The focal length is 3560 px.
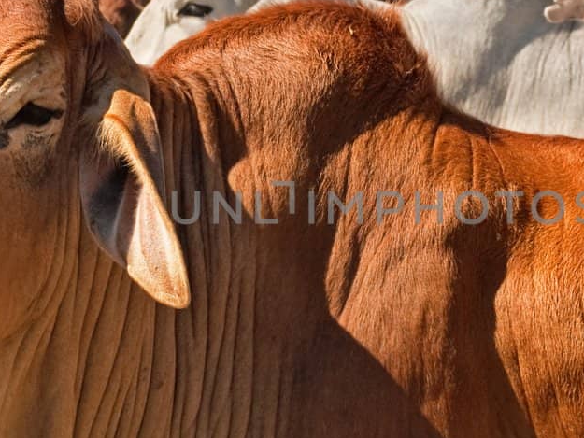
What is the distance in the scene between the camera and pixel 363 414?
586cm

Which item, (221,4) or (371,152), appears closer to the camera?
(371,152)

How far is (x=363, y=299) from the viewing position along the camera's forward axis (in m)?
6.02

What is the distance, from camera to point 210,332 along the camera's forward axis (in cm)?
612

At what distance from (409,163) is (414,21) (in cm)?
642

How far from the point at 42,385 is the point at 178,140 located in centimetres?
50

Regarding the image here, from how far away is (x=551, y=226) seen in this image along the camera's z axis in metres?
6.28

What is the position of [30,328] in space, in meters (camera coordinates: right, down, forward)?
(-0.43, 0.18, 5.90)

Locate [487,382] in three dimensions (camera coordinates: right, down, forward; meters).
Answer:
(0.33, 0.28, 5.99)

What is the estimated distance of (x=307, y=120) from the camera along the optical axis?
245 inches

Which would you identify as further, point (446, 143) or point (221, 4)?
point (221, 4)

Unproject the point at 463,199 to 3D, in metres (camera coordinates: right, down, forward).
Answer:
(0.30, -0.03, 6.17)

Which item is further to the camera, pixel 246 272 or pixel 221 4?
pixel 221 4

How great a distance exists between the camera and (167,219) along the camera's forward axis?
552cm

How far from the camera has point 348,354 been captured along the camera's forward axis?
5.95 meters

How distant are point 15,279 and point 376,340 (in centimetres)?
63

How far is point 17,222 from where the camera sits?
5.66 meters

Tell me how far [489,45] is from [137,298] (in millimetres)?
7128

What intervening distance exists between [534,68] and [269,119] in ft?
23.0

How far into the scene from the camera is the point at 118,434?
6070 mm

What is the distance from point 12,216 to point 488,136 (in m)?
1.23
